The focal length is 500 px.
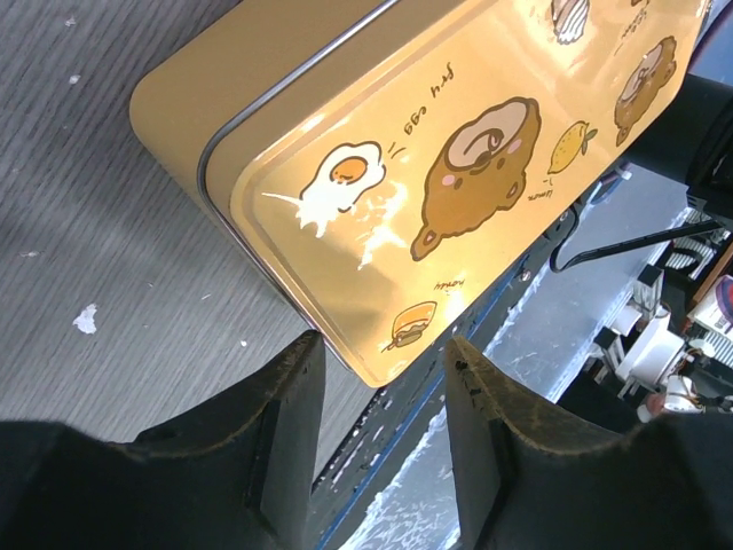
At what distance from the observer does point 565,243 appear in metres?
0.39

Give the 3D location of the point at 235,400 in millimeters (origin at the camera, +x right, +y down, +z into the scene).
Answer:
(-24, 23, 92)

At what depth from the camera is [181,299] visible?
16.7 cm

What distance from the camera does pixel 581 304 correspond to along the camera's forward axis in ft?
1.82

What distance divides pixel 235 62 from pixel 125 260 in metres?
0.07

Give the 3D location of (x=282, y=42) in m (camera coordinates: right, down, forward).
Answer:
(-0.018, -0.051, 0.110)

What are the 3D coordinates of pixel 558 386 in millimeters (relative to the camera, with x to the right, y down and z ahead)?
(283, 165, 714)

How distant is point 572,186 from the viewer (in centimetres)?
18.8

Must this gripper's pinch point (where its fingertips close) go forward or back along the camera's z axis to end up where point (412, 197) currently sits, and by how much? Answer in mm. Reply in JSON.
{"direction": "back", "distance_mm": 18}

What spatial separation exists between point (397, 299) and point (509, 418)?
0.08 metres

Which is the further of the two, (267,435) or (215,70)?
(215,70)

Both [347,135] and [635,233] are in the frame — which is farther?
[635,233]

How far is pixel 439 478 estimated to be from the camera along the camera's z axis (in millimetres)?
509

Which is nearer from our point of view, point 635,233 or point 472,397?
point 472,397

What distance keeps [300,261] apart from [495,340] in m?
0.31

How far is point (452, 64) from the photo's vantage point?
114 millimetres

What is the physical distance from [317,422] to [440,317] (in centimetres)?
6.2

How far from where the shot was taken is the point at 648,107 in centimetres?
19.4

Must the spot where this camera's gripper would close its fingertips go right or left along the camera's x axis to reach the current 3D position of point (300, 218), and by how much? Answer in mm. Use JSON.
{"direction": "left", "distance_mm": 19}

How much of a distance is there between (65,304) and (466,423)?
11.3 centimetres

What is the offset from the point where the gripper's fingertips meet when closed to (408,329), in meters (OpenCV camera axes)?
(0.009, -0.001, 0.016)

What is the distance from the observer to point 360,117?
0.11 metres

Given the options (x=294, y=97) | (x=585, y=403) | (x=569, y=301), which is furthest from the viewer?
(x=585, y=403)

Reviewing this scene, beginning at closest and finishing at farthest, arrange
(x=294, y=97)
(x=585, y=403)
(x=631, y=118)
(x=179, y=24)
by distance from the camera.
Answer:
(x=294, y=97) → (x=179, y=24) → (x=631, y=118) → (x=585, y=403)

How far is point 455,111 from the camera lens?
0.404 feet

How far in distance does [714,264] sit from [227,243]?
8.846ft

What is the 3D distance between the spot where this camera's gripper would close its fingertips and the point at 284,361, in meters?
0.04
